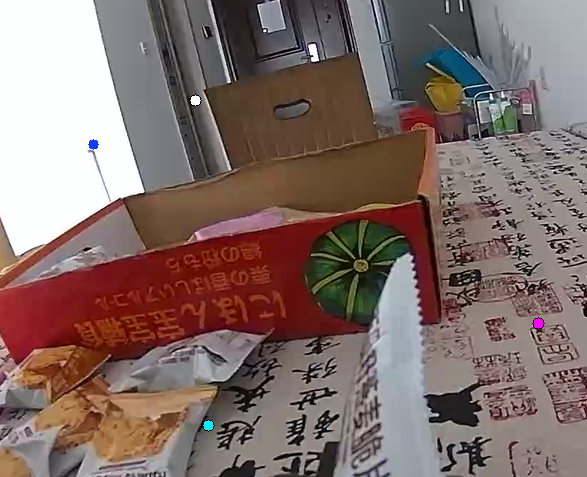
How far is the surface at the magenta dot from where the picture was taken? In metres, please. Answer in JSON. {"result_m": 0.25}
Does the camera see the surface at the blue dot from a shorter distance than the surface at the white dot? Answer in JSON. {"result": true}
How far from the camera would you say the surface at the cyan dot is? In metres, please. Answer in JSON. {"result_m": 0.24}
